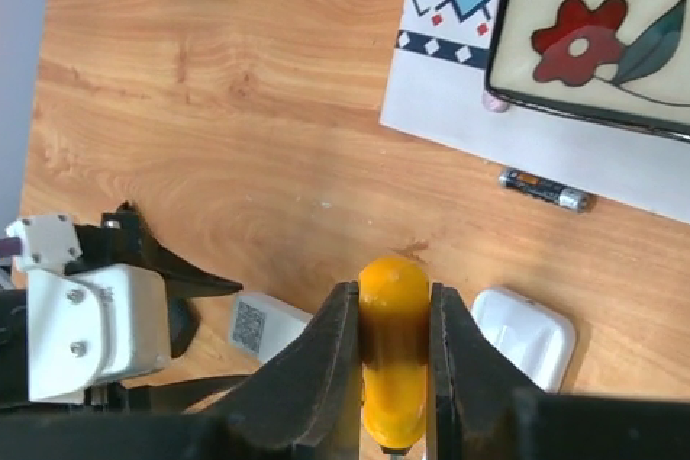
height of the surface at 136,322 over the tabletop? approx. 14.7 centimetres
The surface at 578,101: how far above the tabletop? approx. 2.3 centimetres
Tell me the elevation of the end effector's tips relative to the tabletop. approx. 15.1 centimetres
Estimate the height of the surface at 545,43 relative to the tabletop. approx. 1.7 centimetres
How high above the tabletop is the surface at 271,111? approx. 0.0 centimetres
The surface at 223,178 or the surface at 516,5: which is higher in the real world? the surface at 516,5
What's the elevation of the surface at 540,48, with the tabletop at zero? approx. 1.8 centimetres
